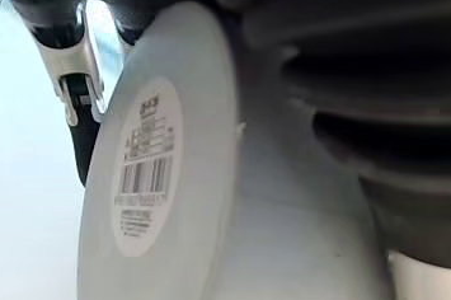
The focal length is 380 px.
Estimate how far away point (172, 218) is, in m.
0.075
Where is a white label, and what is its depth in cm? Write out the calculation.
Position in the image: (150, 143)
Edge pixels: (135, 255), (159, 78)
Span in pixels = sqrt((159 - 135)**2 + (255 - 78)**2) = 179 px
Real span ~ 4.0 cm
Depth = focal length * real span / span in pixels = 380 * 4.0 / 179 = 8.5 cm
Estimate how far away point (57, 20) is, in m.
0.117
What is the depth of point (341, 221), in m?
0.073
